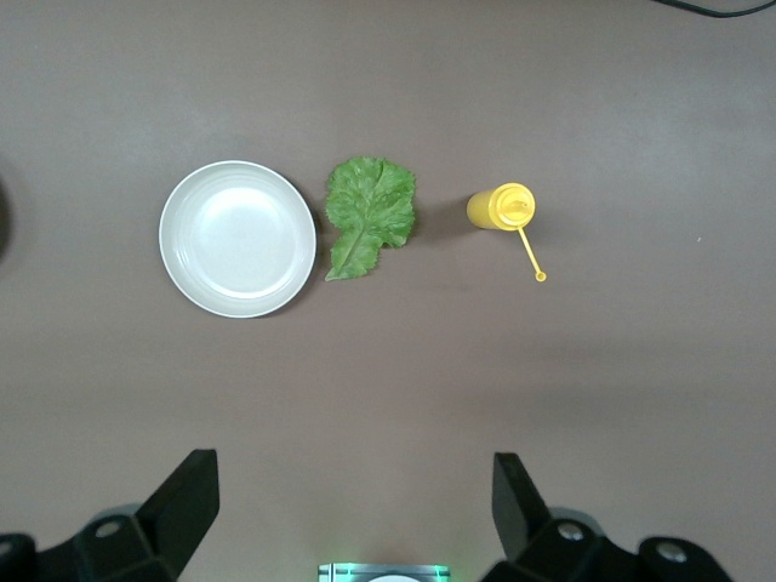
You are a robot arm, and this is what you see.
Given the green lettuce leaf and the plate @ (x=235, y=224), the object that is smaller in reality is the green lettuce leaf.
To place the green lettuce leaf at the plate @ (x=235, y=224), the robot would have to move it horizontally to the left in the image.
